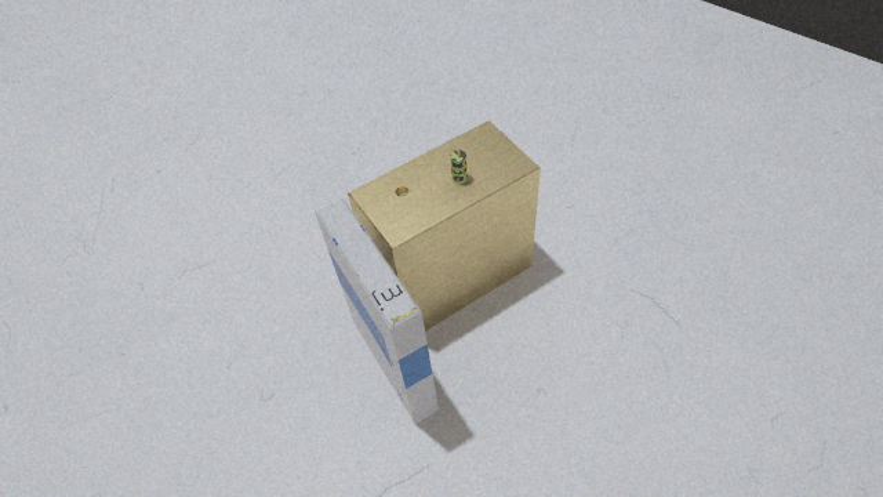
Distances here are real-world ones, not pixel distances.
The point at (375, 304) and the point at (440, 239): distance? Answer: 1.9 in
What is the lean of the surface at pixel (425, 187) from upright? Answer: 90 deg
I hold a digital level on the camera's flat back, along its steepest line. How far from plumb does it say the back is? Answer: 54 deg
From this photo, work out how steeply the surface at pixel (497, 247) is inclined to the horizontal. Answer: 90 deg
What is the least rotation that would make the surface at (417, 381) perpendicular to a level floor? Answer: 0 deg
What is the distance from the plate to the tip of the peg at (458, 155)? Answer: 0.5 in
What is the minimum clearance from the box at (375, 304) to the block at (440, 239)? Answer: 0.2 in
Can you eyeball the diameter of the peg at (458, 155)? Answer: 0.2 in
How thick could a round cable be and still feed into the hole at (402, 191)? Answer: 0.2 in
